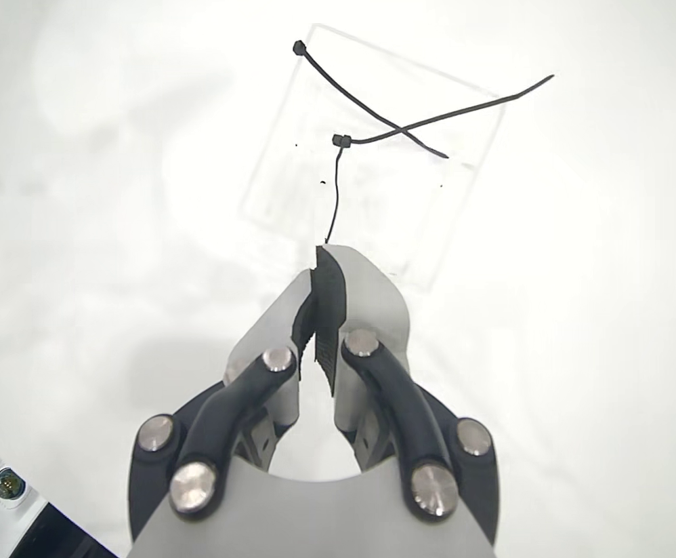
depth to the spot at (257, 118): 182 millimetres
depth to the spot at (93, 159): 179 millimetres
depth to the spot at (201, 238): 188 millimetres
